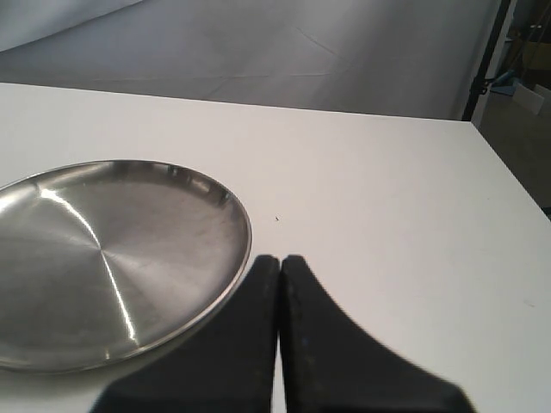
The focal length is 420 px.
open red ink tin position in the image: not in view
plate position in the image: (102,257)
